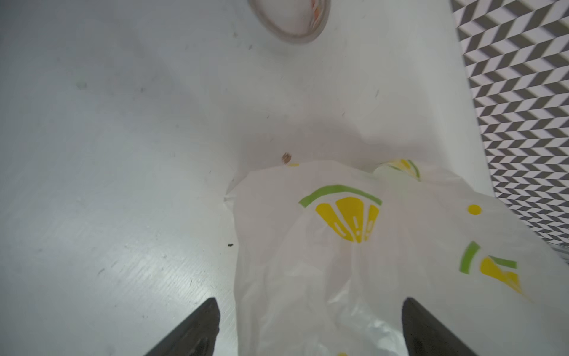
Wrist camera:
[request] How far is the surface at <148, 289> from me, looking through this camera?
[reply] 18.5 cm
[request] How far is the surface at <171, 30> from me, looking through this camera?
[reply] 16.6 cm
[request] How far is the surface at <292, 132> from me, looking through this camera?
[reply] 23.6 cm
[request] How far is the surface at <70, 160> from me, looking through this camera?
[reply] 14.8 cm
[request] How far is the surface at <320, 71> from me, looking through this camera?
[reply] 24.2 cm
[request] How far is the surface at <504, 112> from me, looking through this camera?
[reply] 42.0 cm
